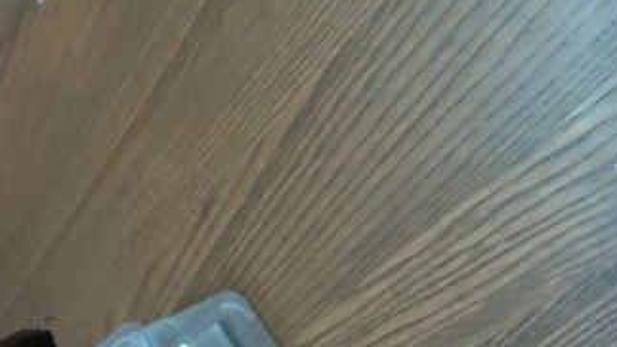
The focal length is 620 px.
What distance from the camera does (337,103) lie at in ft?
1.297

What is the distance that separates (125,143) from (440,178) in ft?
0.911

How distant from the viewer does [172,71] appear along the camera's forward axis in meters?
0.472

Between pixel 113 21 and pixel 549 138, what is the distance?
1.140 feet

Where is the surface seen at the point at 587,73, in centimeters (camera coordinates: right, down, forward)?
(14.3, -5.1, 30.6)

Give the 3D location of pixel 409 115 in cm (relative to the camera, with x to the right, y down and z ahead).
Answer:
(6.1, -3.5, 36.9)

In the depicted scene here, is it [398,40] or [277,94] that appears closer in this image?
[398,40]

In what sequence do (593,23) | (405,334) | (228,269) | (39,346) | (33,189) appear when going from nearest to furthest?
(39,346)
(593,23)
(405,334)
(228,269)
(33,189)

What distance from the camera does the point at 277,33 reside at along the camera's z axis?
0.409m

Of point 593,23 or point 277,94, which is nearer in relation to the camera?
point 593,23

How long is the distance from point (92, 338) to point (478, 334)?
1.277 feet

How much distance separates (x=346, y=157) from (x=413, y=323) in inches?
4.53

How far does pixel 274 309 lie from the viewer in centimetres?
46.8

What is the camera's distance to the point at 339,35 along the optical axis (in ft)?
1.259

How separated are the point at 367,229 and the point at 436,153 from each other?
0.240 ft

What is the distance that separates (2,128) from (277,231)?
0.335 meters

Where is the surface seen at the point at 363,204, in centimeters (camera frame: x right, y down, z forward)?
(3.7, 2.0, 40.1)

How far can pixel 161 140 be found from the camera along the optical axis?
49.6 centimetres

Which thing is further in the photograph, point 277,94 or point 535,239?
point 277,94

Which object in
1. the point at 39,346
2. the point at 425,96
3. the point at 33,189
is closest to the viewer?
the point at 39,346

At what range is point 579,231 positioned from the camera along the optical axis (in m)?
0.327

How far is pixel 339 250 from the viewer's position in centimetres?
42.1

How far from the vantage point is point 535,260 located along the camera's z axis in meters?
0.345
